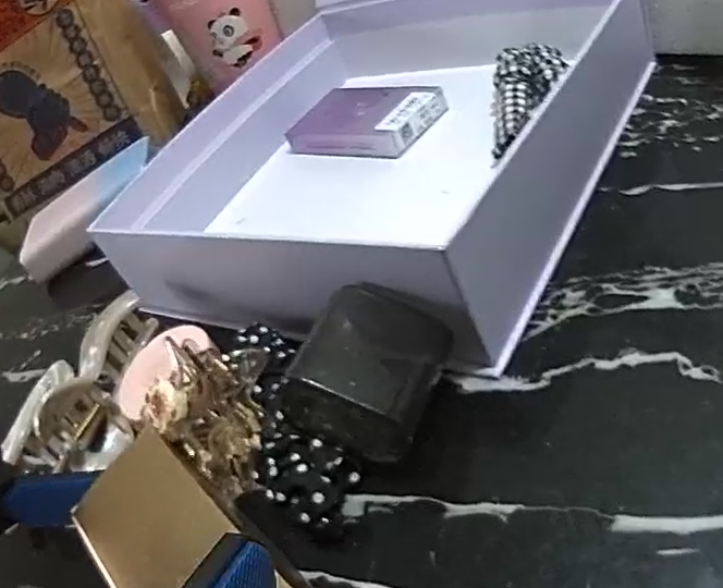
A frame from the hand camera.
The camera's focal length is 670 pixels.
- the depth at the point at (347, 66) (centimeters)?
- 45.9 cm.
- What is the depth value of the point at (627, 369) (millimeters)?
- 205 mm.
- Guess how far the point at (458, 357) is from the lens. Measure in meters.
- 0.233 m.
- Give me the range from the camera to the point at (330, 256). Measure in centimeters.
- 22.7 cm.
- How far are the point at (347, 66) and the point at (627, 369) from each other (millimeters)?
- 330 mm.
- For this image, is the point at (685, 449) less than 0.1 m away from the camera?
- Nope.
